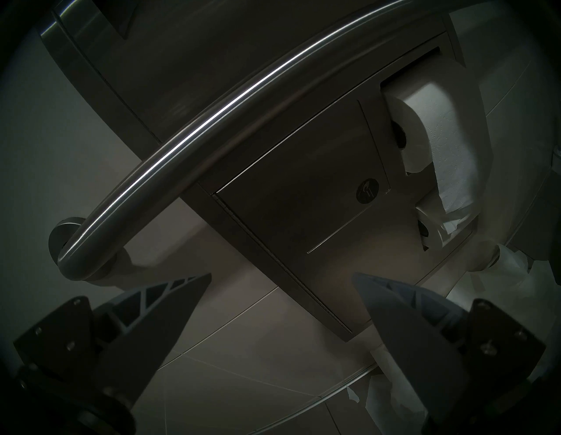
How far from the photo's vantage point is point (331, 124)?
0.235m

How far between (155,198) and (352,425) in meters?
0.815

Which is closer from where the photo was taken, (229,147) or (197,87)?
(229,147)

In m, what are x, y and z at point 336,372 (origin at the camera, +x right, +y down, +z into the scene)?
(0.161, 0.439, 0.560)

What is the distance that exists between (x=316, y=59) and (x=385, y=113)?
5.74 inches

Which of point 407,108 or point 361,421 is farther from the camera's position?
point 361,421

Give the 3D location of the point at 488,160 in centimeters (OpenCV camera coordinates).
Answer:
(29.0, -8.1, 24.4)

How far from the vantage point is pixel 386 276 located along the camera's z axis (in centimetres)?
40.5

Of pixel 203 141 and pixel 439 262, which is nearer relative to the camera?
pixel 203 141

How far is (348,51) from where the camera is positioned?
14.9 cm

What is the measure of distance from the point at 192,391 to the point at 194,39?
60.0cm

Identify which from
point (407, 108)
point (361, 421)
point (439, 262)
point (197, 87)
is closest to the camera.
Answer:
point (197, 87)

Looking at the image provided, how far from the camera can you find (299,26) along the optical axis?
180 millimetres

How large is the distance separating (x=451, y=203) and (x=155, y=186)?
34.7 cm

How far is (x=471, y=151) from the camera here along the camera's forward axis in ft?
0.764

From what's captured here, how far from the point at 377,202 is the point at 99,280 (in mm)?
399

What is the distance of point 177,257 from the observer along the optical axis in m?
0.260

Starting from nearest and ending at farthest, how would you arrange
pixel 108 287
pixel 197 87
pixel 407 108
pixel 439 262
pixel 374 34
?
pixel 374 34
pixel 197 87
pixel 407 108
pixel 108 287
pixel 439 262

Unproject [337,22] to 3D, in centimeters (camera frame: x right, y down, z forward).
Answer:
(4.7, -15.9, 14.6)

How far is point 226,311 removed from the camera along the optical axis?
1.072 feet

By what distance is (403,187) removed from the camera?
12.31 inches

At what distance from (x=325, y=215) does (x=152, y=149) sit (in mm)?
219

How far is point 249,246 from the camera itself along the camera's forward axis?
27.4cm
